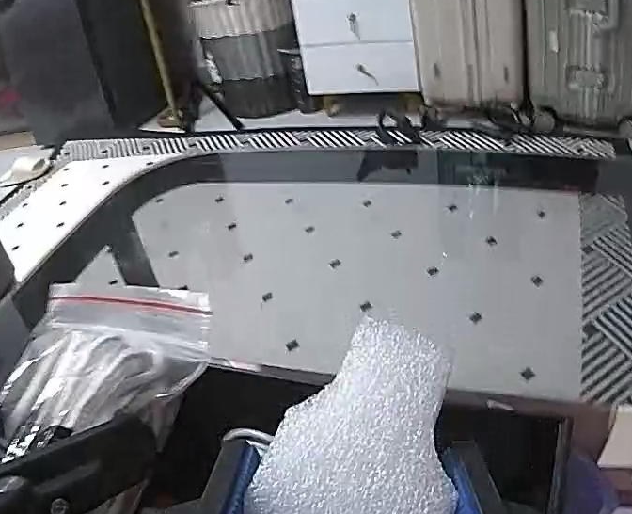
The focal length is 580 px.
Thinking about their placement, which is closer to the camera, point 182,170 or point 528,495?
point 528,495

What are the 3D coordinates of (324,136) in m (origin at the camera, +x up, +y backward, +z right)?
(0.351, -1.670, 0.024)

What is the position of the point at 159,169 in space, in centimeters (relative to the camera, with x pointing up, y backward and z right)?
(9.3, -59.0, -16.5)

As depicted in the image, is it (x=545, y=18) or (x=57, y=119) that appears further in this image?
(x=57, y=119)

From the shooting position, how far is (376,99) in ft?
5.567

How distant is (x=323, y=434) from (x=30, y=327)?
393mm

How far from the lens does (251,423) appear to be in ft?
0.717

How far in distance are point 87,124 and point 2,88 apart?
0.567 metres

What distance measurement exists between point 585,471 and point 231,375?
158mm

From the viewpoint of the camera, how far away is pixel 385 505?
0.102 m

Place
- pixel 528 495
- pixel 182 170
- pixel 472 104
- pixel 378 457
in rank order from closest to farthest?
pixel 378 457, pixel 528 495, pixel 182 170, pixel 472 104

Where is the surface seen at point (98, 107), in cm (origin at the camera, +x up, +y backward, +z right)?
(55.3, -195.4, -79.1)

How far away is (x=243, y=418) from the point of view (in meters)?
0.219

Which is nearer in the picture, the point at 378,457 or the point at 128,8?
the point at 378,457

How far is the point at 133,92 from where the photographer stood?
1995 millimetres

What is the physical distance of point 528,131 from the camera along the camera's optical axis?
1.498m

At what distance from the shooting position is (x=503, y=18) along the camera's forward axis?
1.362 meters

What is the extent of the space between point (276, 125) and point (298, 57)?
23.0cm

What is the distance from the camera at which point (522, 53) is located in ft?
4.664

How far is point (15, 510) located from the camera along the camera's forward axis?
0.304 ft

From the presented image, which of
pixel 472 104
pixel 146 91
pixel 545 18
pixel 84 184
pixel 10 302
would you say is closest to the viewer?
pixel 10 302

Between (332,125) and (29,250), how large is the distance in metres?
0.953

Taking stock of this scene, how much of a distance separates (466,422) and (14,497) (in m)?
0.137
